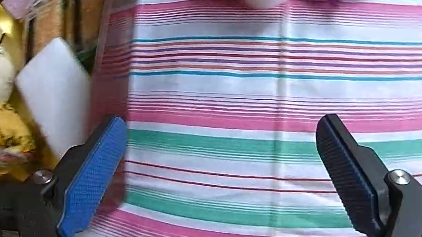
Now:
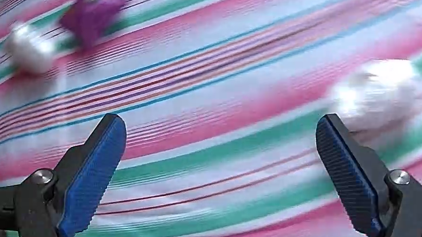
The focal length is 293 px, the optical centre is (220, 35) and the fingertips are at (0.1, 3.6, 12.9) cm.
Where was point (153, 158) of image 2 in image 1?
[402, 136]
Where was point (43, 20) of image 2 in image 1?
out of view
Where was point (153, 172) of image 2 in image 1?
[397, 150]
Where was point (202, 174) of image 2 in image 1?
out of view
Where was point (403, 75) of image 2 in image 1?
out of view
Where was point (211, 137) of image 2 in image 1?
out of view
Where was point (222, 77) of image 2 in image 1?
out of view
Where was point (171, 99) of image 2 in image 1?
[419, 81]
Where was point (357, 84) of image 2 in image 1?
out of view
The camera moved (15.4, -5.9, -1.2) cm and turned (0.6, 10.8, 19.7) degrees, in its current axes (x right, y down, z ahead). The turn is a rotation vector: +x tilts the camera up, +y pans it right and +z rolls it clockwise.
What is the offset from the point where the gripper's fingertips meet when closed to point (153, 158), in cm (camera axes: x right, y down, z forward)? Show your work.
Same point in image 1: (402, 136)
Lens distortion: too large to triangulate
Estimated depth ≈ 19.5 cm
Right of the camera ≈ -4.8 cm
Down from the camera ≈ 8.9 cm
From the fingertips = (right, down, depth) − fingertips = (-4.8, 8.9, 19.5) − (0.1, 3.6, 12.9) = (-4.9, 5.3, 6.6) cm
Between the fingers? no
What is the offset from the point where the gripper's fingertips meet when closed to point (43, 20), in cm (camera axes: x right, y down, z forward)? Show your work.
Same point in image 1: out of view, so can't triangulate
Estimated depth ≈ 29.3 cm
Right of the camera ≈ -20.3 cm
Down from the camera ≈ -1.8 cm
From the fingertips = (right, down, depth) − fingertips = (-20.3, -1.8, 29.3) − (0.1, 3.6, 12.9) = (-20.4, -5.4, 16.4) cm
Between the fingers? no
